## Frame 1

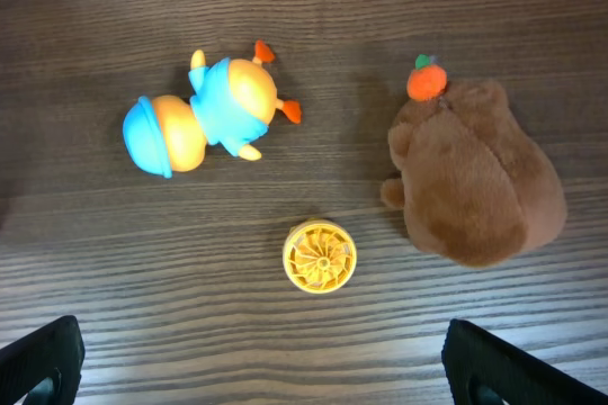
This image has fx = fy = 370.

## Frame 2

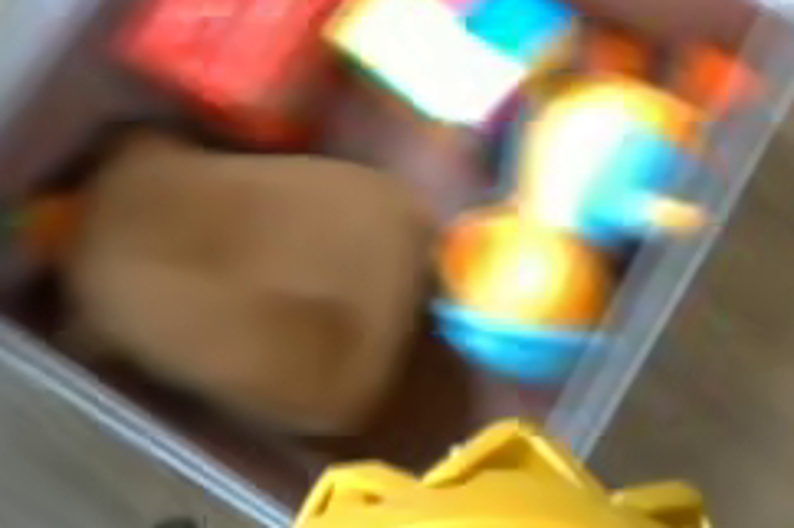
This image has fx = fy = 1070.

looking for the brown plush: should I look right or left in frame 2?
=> left
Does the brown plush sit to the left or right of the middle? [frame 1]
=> right
